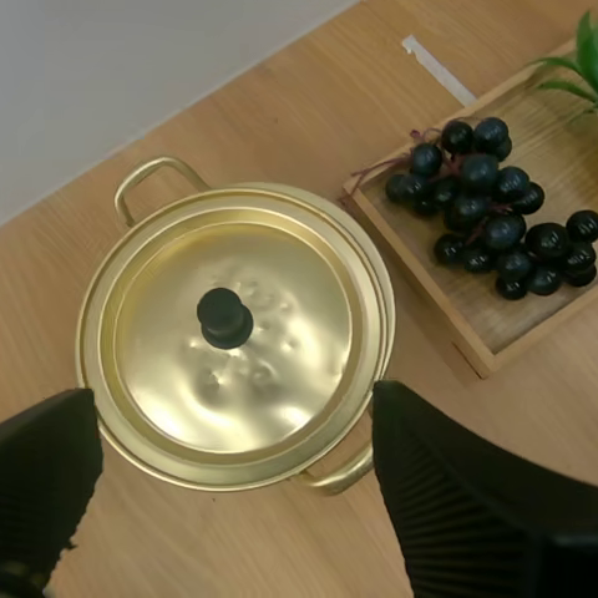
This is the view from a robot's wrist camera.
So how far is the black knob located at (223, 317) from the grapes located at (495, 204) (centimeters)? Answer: 18.4 centimeters
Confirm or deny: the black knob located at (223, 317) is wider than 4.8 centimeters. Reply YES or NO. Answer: NO
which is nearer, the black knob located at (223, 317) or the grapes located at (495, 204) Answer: The black knob
